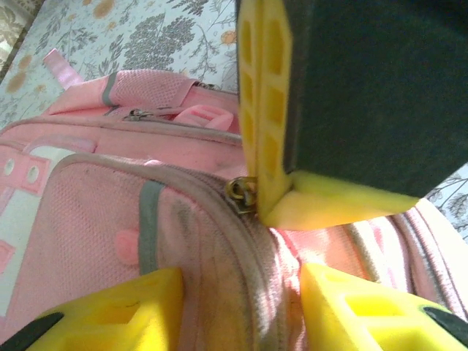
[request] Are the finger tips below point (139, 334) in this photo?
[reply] No.
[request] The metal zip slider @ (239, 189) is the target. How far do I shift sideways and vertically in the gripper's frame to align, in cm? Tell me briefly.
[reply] It's 0.1 cm left and 3.0 cm up.
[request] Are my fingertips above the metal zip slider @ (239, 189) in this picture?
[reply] No.
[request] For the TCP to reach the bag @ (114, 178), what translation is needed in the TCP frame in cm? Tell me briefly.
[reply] Looks like 5.1 cm left, 2.1 cm up and 3.3 cm forward.
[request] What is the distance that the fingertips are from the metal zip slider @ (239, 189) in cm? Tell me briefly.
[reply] It measures 3.1 cm.
